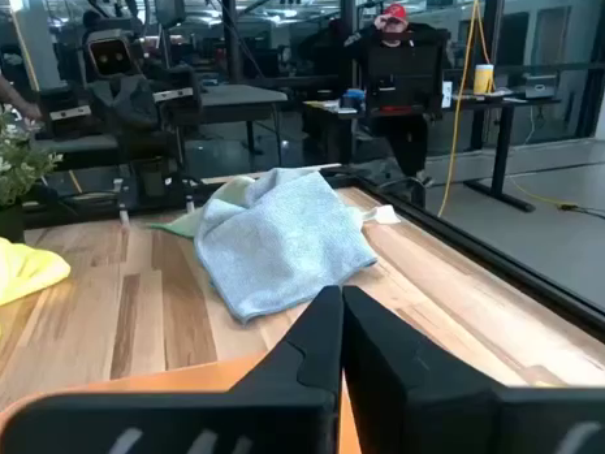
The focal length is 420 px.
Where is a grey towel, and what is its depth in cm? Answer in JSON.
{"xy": [280, 242], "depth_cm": 46.5}
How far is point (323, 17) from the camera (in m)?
2.952
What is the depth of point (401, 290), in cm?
46.9
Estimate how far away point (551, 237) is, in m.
2.600
